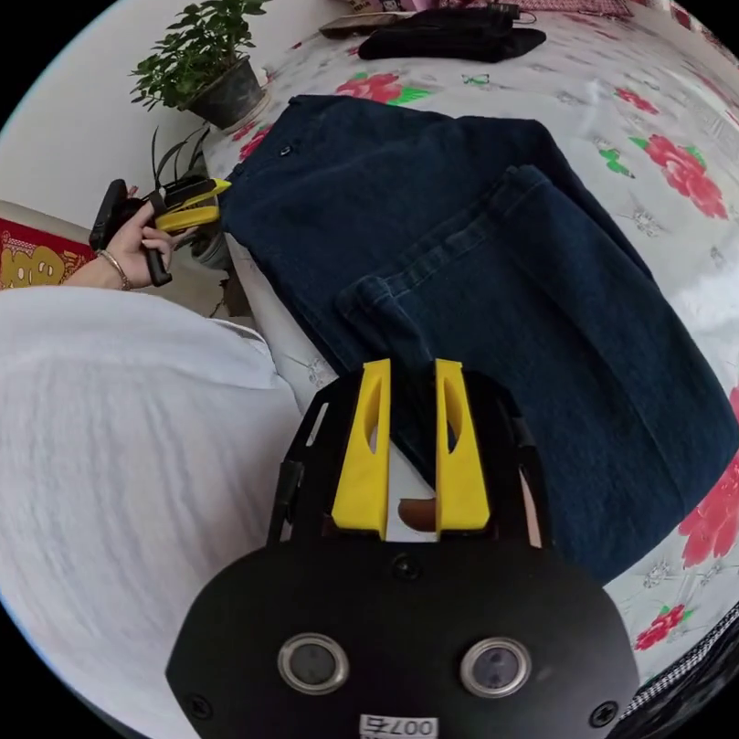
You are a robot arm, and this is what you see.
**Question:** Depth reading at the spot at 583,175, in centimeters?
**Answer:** approx. 19.3 cm

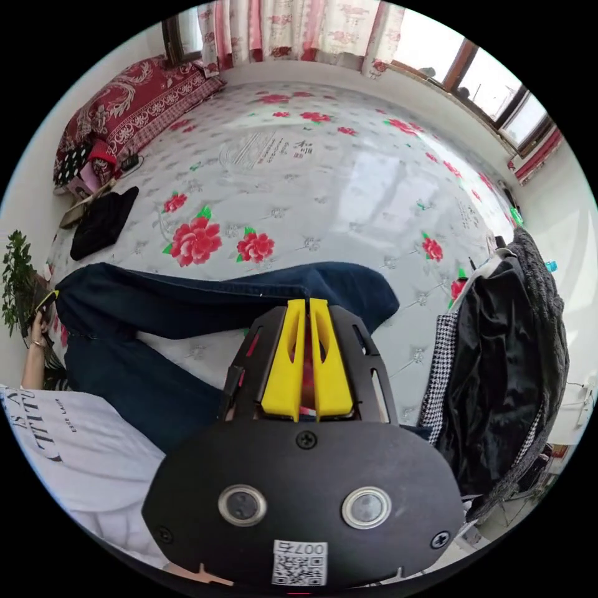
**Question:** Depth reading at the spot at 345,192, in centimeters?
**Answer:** approx. 50.4 cm

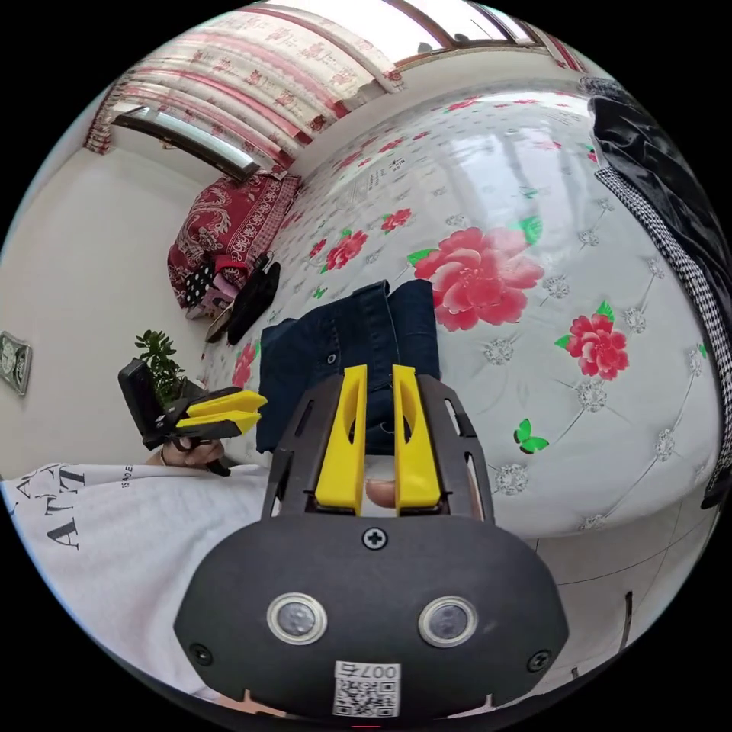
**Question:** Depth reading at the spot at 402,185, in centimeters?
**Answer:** approx. 57.4 cm

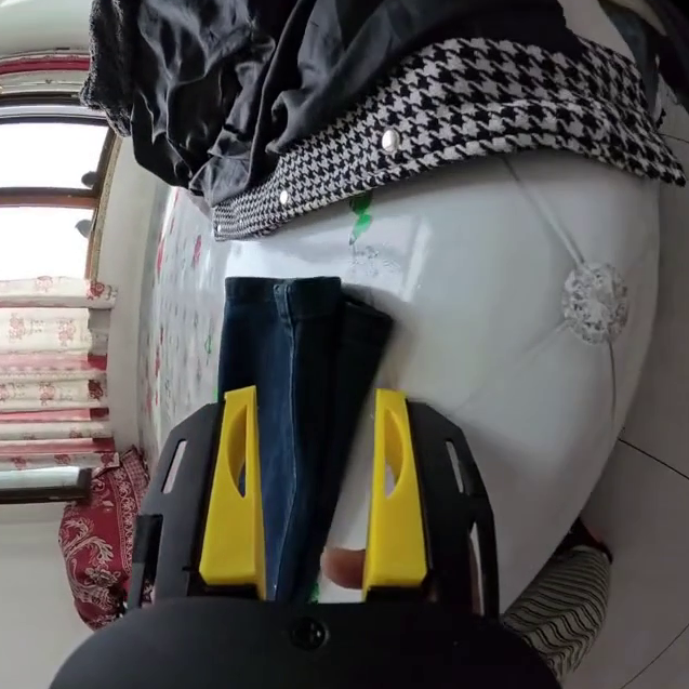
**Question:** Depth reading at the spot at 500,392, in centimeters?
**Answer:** approx. 16.4 cm

